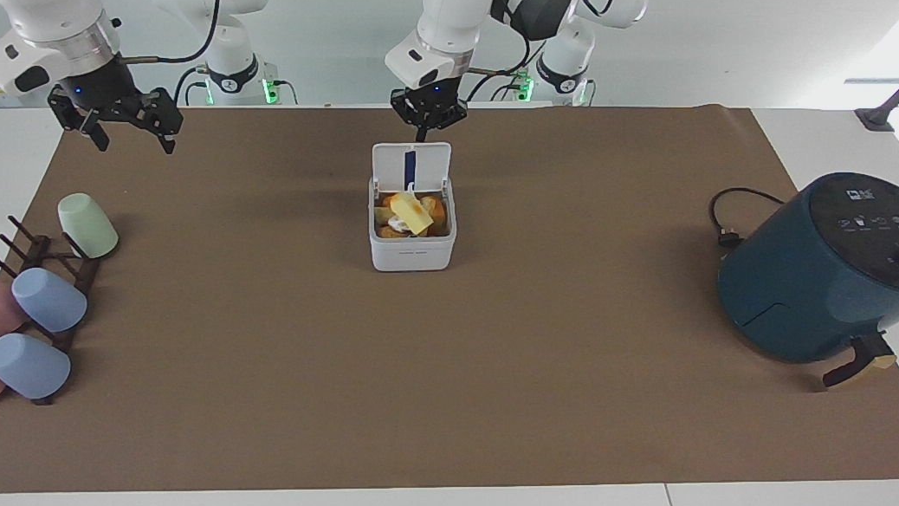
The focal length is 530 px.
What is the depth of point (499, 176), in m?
1.135
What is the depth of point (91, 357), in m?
0.885
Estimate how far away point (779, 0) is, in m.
1.777
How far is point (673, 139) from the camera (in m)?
1.206
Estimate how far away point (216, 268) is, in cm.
99.2
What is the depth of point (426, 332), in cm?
92.5
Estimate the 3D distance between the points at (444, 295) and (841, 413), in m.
0.667
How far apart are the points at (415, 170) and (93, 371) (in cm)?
63.2
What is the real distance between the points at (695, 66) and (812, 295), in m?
1.480
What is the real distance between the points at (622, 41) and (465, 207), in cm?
117.7
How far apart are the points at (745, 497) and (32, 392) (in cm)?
107.8
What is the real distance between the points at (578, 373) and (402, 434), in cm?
31.0
